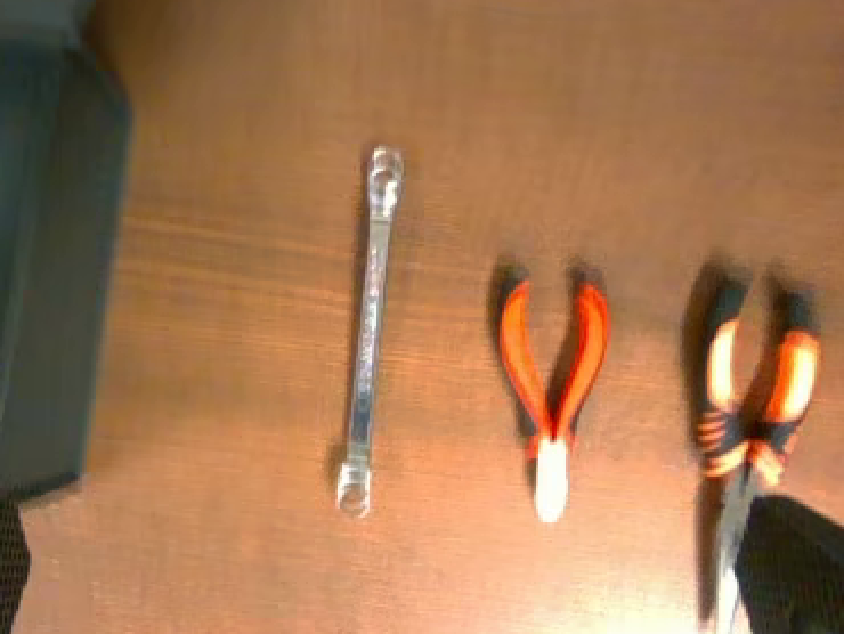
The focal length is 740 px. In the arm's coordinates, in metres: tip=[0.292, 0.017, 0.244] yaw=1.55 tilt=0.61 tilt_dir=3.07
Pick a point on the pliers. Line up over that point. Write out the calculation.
Pliers: pixel (553, 420)
Where the gripper would land: (363, 435)
Gap right in the image ≈ 0.088 m
Gap up in the image ≈ 0.007 m
Image right, in the arm's axes = (cos(yaw), sin(yaw)) = (cos(1.55), sin(1.55)) = (0.021, 1.000)
Image up, in the arm's axes = (-sin(yaw), cos(yaw)) = (-1.000, 0.021)
Move = gap right × image right + gap up × image up = 0.088 × (0.021, 1.000) + 0.007 × (-1.000, 0.021) = (-0.005, 0.088) m
Target = tip + move = (0.292, 0.017) + (-0.005, 0.088) = (0.287, 0.105) m
Length of the move = √((-0.005)² + 0.088²) = 0.088 m
Lined up before moving (within 0.02 m)? 0.088 ≥ 0.02, so no
